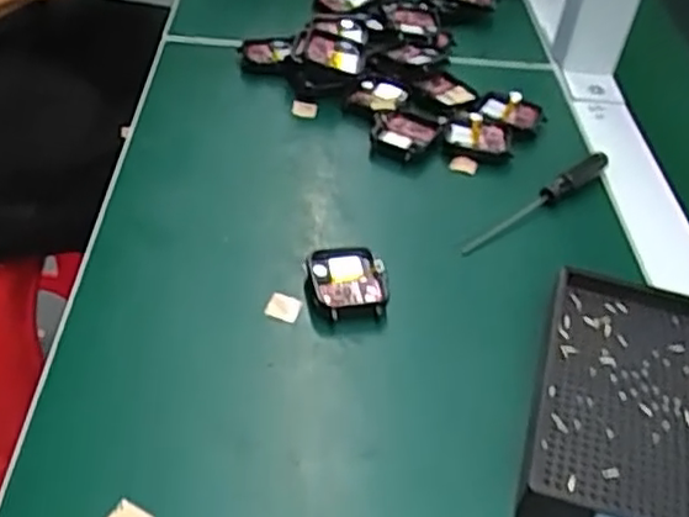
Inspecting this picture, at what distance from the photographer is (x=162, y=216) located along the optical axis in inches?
17.62

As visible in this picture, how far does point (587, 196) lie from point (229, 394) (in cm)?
25.8

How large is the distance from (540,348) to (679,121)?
355mm

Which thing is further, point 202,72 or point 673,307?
point 202,72

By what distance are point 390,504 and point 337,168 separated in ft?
0.741

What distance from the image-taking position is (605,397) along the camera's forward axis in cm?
34.8

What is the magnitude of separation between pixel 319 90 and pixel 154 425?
0.918 feet

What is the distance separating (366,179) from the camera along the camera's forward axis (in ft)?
1.576

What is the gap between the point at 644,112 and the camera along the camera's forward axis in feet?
2.071

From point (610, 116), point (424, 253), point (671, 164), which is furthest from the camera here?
point (671, 164)

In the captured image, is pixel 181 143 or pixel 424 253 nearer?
pixel 424 253

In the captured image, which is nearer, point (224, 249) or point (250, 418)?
point (250, 418)

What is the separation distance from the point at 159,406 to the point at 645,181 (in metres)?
0.402

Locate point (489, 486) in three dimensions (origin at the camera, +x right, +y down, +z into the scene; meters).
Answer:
(0.059, 0.093, 0.324)

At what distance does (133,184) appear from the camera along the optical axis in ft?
1.528

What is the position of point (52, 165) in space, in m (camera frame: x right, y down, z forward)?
(-0.290, -0.092, 0.780)

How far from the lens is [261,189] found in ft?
1.531

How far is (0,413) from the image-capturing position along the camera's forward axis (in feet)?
3.072

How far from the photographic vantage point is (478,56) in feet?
1.977

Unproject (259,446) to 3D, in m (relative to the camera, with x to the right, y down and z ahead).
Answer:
(-0.036, 0.080, 0.337)

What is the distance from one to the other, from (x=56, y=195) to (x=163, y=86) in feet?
0.972

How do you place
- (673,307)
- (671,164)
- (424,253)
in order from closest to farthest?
(673,307) → (424,253) → (671,164)

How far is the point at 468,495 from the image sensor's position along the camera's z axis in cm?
32.2
